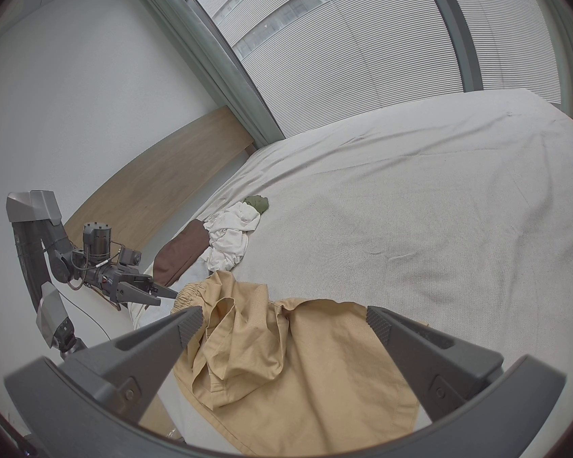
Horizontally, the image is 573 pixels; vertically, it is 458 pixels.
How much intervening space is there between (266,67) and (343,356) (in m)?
1.541

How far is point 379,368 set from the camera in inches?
6.15

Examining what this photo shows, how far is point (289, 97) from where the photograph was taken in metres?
1.085

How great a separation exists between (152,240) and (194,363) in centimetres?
88.4

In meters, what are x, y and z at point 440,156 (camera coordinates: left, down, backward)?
(-0.380, -0.173, -0.327)

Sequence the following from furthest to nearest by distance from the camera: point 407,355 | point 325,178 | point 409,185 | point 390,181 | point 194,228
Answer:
1. point 194,228
2. point 325,178
3. point 390,181
4. point 409,185
5. point 407,355

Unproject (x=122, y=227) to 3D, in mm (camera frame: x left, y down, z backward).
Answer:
(853, 3, -705)

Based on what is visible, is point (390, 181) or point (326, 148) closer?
point (390, 181)

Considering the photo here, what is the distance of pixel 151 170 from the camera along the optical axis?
2.677 feet

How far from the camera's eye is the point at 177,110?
37.78 inches

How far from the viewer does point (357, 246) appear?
0.996ft

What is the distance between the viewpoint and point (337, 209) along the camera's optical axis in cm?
39.8

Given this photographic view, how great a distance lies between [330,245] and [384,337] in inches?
10.55

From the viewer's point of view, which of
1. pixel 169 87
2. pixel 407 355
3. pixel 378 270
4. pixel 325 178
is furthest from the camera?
pixel 169 87

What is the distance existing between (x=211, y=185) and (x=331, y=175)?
0.942m

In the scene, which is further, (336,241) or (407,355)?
(336,241)

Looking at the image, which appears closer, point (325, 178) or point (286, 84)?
point (325, 178)

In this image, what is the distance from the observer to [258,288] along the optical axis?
0.283m

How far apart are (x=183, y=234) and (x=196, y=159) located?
63.5cm

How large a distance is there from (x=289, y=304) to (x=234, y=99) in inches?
56.33

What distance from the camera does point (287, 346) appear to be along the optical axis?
230 mm

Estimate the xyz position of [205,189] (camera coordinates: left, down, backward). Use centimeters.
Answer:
(55.8, -26.6, -112.7)

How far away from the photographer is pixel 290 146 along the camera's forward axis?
0.985 meters
